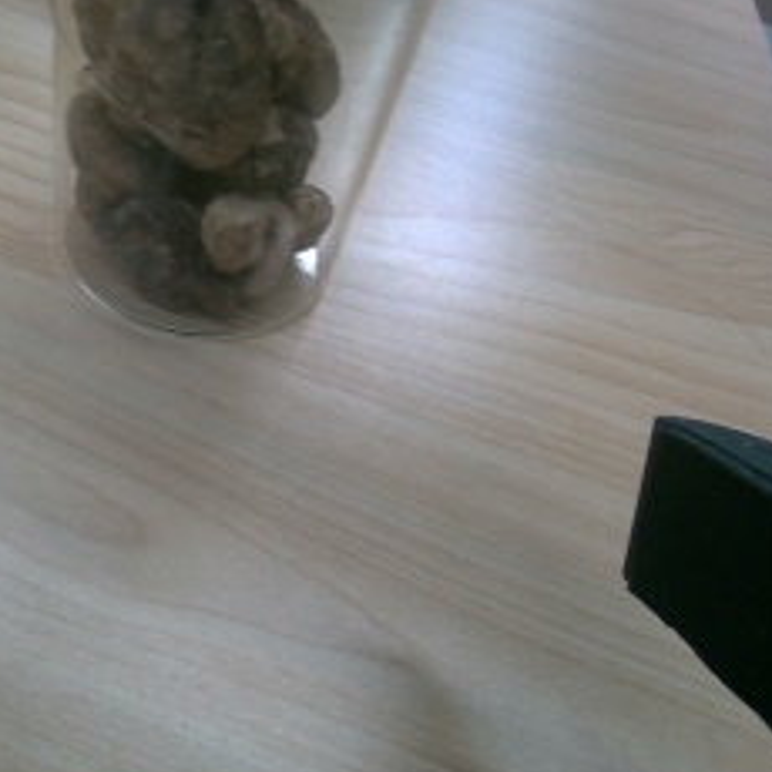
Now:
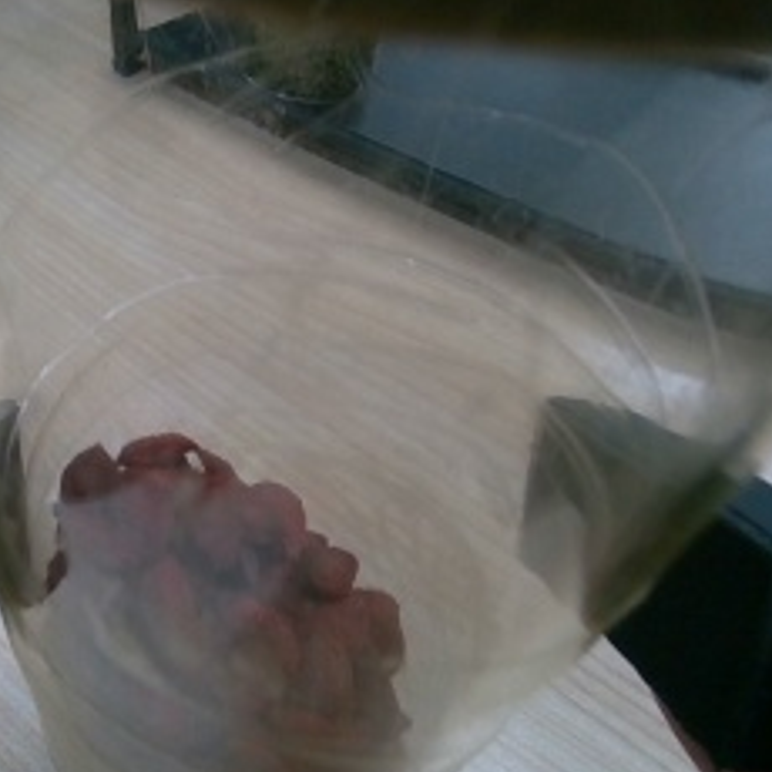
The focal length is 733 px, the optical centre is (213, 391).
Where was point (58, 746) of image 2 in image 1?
out of view
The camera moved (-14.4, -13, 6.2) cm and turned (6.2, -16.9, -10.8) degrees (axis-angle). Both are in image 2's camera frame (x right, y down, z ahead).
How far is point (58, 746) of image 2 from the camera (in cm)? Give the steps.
In image 1: out of view, so can't triangulate
Estimated depth ≈ 13.4 cm
